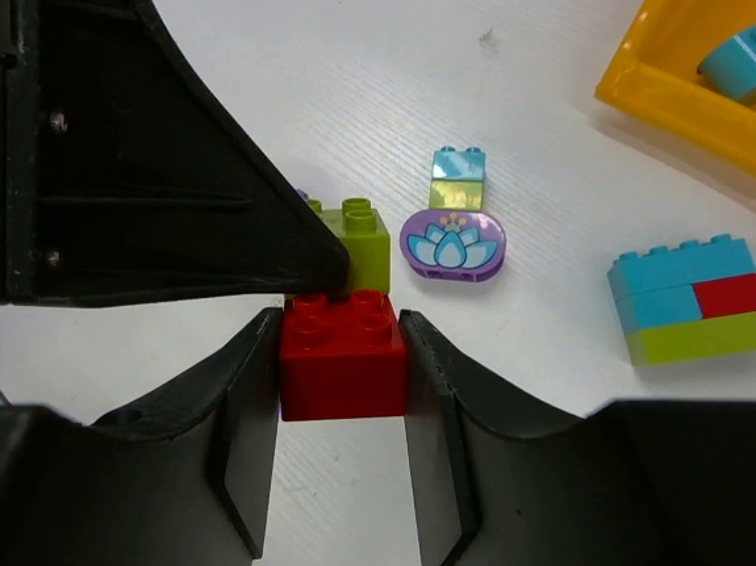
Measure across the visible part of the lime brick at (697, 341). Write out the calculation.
True span ~ 1.8 cm
Endpoints: (695, 322), (700, 357)
Span in pixels = sqrt((700 - 695)**2 + (357 - 322)**2) = 35 px
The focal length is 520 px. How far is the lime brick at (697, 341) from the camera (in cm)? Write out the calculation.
Distance = focal length * true span / span in pixels = 520 * 1.8 / 35 = 26.7 cm
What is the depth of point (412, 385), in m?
0.114
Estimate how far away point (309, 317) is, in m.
0.136
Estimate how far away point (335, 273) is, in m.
0.147
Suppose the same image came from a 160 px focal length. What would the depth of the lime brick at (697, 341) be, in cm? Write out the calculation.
Distance = focal length * true span / span in pixels = 160 * 1.8 / 35 = 8.2 cm
